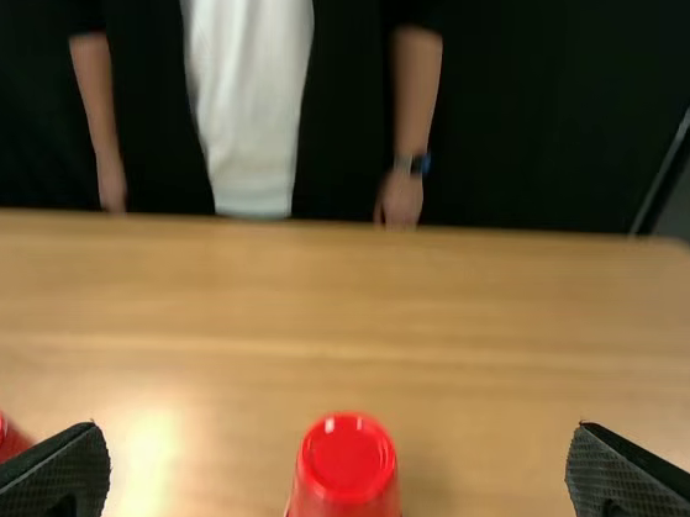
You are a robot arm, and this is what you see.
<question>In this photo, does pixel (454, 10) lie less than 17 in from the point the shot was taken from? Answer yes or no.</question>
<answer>No.</answer>
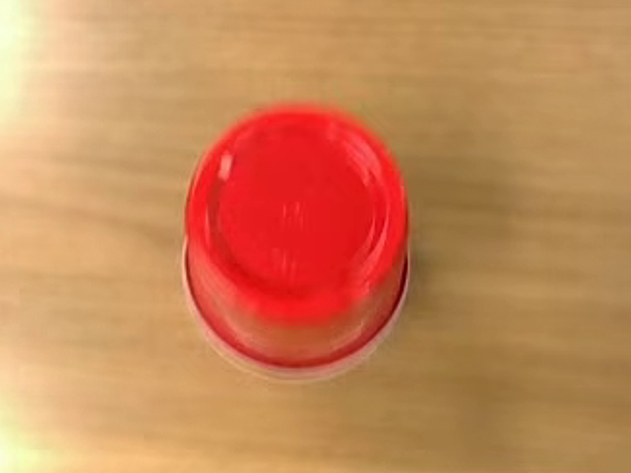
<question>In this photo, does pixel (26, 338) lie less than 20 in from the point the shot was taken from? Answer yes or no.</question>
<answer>Yes.</answer>
